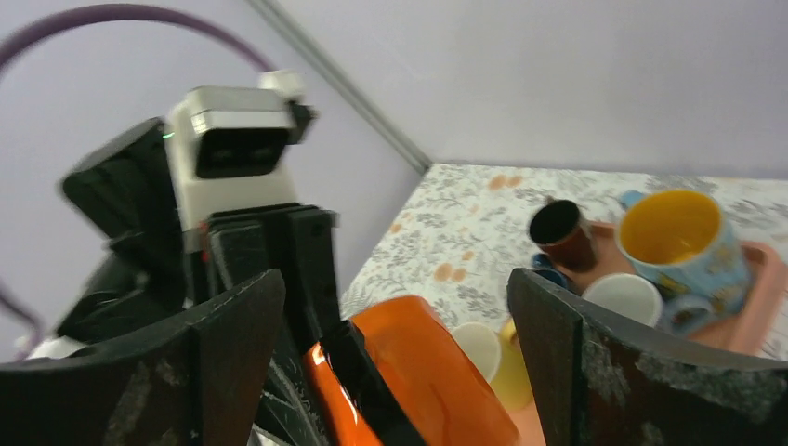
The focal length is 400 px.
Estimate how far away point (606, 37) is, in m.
0.419
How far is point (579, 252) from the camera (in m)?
0.475
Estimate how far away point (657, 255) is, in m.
0.395
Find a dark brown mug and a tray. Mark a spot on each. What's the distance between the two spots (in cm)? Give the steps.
Dark brown mug: pixel (559, 229), depth ≈ 50.1 cm
Tray: pixel (737, 334), depth ≈ 35.2 cm
Offset across the image ≈ 13.4 cm
Depth offset = 50.1 - 35.2 = 14.9 cm
Distance = sqrt(offset across the image^2 + depth offset^2) = sqrt(13.4^2 + 14.9^2) = 20.0 cm
